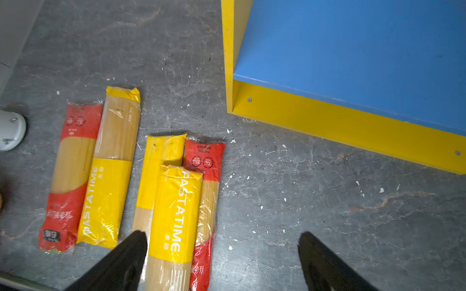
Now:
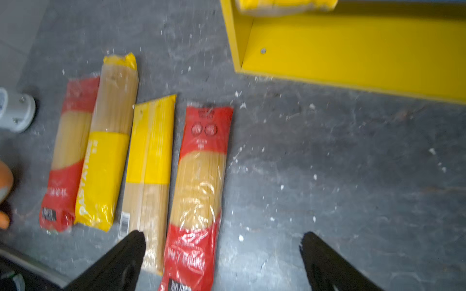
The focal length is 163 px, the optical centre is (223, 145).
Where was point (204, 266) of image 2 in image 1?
[202, 272]
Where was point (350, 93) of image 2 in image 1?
[309, 138]
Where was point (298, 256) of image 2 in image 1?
[272, 259]
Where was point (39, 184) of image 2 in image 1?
[32, 204]
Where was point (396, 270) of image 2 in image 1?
hidden
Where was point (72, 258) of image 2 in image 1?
[73, 276]
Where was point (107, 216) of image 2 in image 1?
[113, 235]
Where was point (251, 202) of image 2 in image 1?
[238, 219]
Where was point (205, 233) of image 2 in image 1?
[204, 246]
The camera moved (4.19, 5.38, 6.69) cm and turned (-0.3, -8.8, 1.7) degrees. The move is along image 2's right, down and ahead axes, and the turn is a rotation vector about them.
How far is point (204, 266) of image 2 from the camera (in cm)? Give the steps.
In image 1: (202, 272)
Lens distortion: small, but non-square pixels can throw off triangulation
Depth ≈ 22.6 cm
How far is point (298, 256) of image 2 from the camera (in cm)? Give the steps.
In image 1: (272, 259)
Lens distortion: small, but non-square pixels can throw off triangulation
Depth ≈ 23.3 cm
